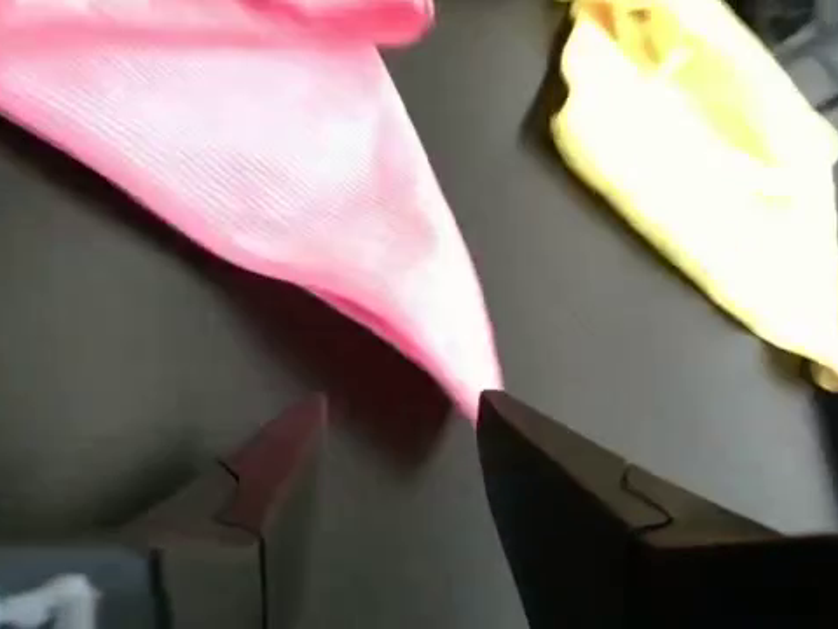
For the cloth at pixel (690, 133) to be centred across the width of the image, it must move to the left.
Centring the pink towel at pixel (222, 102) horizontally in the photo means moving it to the right.
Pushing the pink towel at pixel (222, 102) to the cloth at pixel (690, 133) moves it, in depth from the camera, farther
